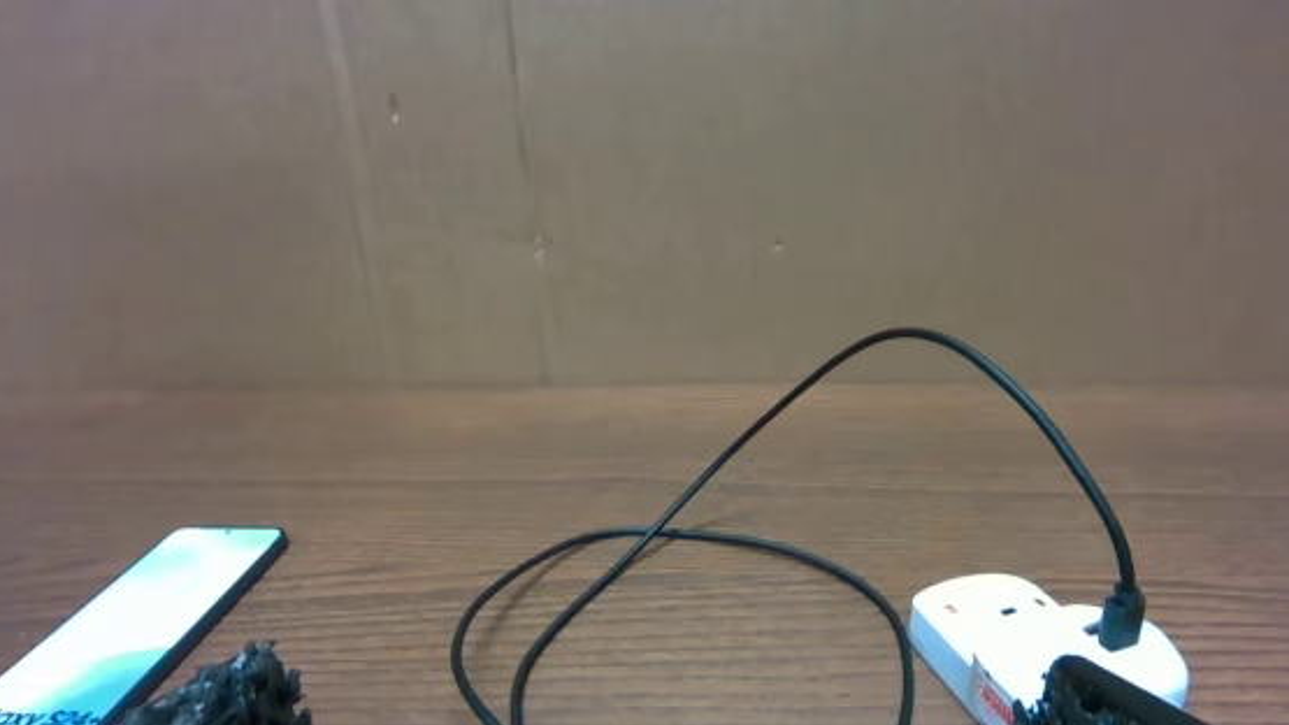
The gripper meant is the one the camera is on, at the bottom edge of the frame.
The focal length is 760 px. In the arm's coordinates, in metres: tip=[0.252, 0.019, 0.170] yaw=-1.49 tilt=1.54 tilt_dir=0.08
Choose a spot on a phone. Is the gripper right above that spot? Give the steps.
Phone: pixel (112, 651)
Going straight down, the gripper lands: below the picture
Error right in the picture ≈ -0.283 m
Error up in the picture ≈ 0.199 m
Picture right, in the arm's axes = (cos(yaw), sin(yaw)) = (cos(-1.49), sin(-1.49)) = (0.081, -0.997)
Picture up, in the arm's axes = (-sin(yaw), cos(yaw)) = (0.997, 0.081)
Move = error right * picture right + error up * picture up = -0.283 * (0.081, -0.997) + 0.199 * (0.997, 0.081) = (0.175, 0.298) m
Goal = tip + move = (0.252, 0.019) + (0.175, 0.298) = (0.427, 0.317) m
Length of the move = sqrt(0.175^2 + 0.298^2) = 0.346 m
Lined up (within 0.02 m)? 0.346 >= 0.02, so no
